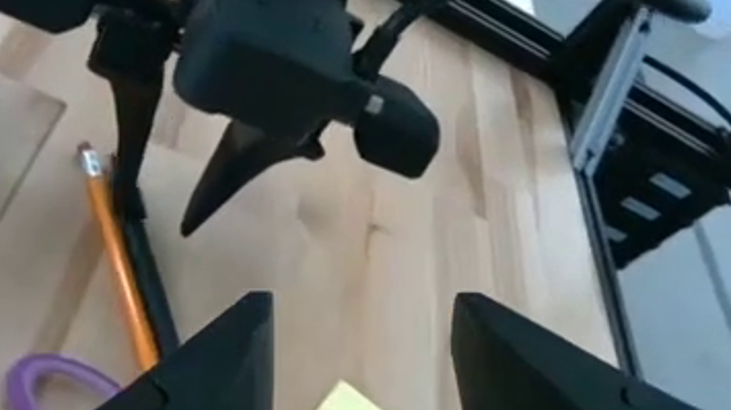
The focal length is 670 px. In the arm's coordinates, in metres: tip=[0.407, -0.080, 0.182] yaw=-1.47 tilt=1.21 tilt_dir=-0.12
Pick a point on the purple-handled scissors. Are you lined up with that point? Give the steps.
Purple-handled scissors: at (46, 363)
Spot straight below the gripper: below the picture
Gap right in the picture ~ -0.032 m
Gap up in the picture ~ 0.075 m
Picture right, in the arm's axes = (cos(yaw), sin(yaw)) = (cos(-1.47), sin(-1.47)) = (0.101, -0.995)
Picture up, in the arm's axes = (-sin(yaw), cos(yaw)) = (0.995, 0.101)
Move = gap right * picture right + gap up * picture up = -0.032 * (0.101, -0.995) + 0.075 * (0.995, 0.101) = (0.071, 0.039) m
Goal = tip + move = (0.407, -0.080) + (0.071, 0.039) = (0.478, -0.041) m
Length of the move = sqrt(0.071**2 + 0.039**2) = 0.081 m
Lined up (within 0.02 m)? 0.081 >= 0.02, so no
